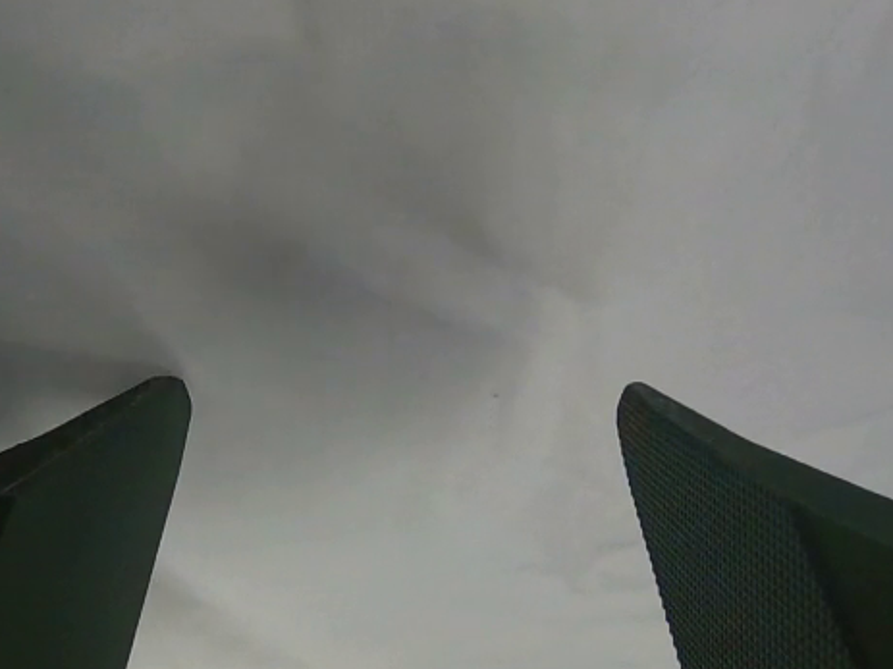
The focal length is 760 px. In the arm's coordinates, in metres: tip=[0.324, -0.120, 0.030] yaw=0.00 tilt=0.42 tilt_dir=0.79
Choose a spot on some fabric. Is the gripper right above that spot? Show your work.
Fabric: pixel (299, 128)
Going straight down, the gripper lands at: (373, 350)
Error right in the picture ≈ -0.013 m
Error up in the picture ≈ 0.051 m
Picture right, in the arm's axes = (cos(yaw), sin(yaw)) = (cos(0.00), sin(0.00)) = (1.000, 0.000)
Picture up, in the arm's axes = (-sin(yaw), cos(yaw)) = (0.000, 1.000)
Move = error right × picture right + error up × picture up = -0.013 × (1.000, 0.000) + 0.051 × (0.000, 1.000) = (-0.013, 0.051) m
New position = tip + move = (0.324, -0.120) + (-0.013, 0.051) = (0.311, -0.069) m
Distance to move = √((-0.013)² + 0.051²) = 0.053 m
Lined up (within 0.02 m)? 0.053 ≥ 0.02, so no
